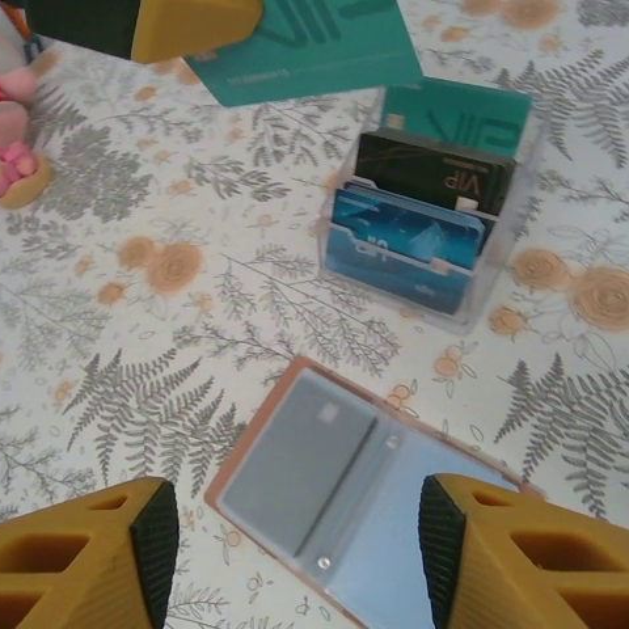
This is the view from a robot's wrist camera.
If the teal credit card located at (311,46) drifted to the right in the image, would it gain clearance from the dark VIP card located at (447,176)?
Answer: no
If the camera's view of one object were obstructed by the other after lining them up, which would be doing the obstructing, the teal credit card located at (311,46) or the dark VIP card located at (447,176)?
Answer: the teal credit card
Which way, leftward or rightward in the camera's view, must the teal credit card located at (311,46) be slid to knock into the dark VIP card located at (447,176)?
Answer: rightward
